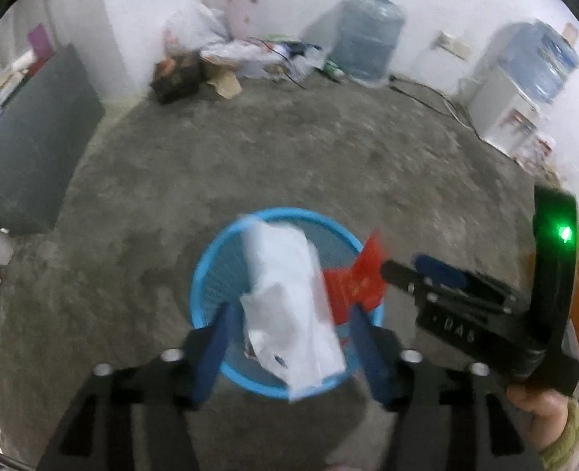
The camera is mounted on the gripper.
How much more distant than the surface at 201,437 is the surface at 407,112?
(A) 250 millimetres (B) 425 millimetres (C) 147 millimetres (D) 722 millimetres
B

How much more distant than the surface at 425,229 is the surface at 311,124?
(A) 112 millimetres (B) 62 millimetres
A

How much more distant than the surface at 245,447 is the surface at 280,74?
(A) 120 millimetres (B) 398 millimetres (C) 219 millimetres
B

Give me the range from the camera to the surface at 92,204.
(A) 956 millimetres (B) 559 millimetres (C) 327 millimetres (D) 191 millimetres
B

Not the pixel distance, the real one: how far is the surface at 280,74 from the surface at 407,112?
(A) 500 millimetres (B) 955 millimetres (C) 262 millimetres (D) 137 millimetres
A

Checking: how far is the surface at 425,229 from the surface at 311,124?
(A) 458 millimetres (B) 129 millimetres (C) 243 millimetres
A

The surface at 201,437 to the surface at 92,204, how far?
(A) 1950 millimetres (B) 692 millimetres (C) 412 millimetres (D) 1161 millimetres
B

